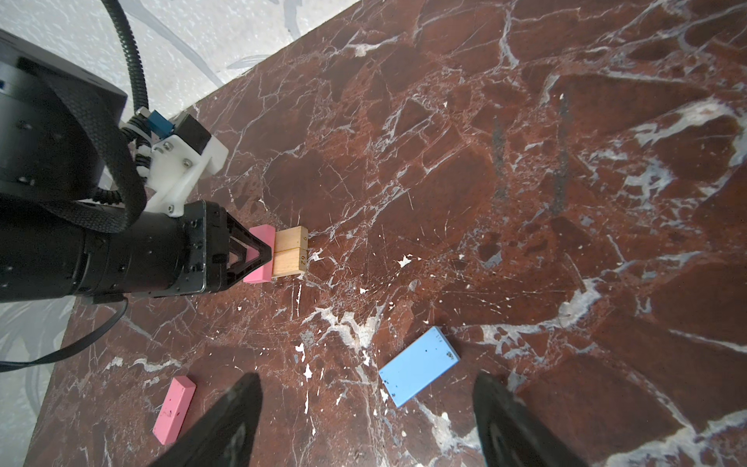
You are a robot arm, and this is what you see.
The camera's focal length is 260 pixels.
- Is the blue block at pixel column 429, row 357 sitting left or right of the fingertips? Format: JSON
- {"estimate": "right"}
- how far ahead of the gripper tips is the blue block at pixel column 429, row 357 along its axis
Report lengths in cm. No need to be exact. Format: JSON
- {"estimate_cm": 8}
